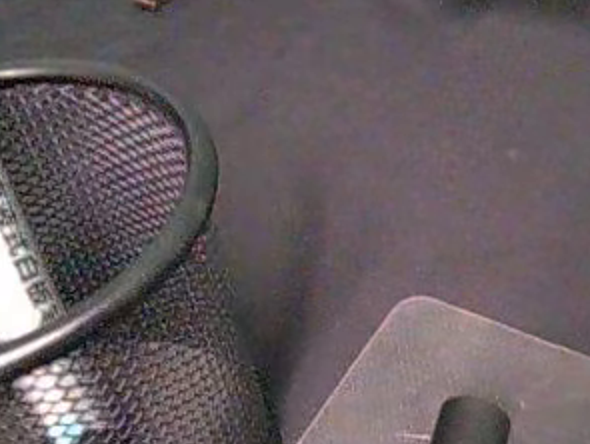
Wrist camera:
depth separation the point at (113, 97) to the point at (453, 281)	74 millimeters
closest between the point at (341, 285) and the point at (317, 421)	the point at (317, 421)
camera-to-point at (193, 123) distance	153 millimeters
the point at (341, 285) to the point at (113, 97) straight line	104 millimeters
